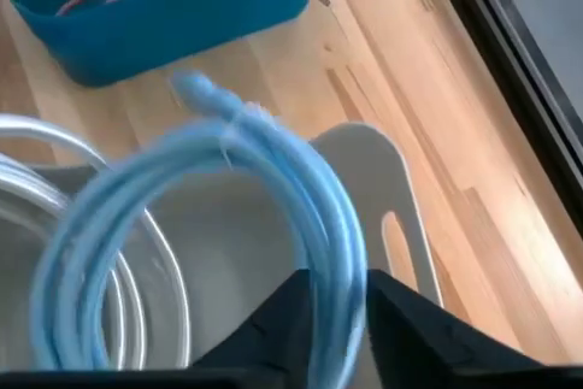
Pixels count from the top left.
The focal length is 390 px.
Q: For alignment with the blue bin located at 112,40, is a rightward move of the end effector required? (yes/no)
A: no
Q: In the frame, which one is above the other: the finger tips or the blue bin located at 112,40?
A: the blue bin located at 112,40
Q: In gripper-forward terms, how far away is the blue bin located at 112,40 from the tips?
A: 4.7 inches
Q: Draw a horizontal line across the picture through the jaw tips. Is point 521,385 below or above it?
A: below
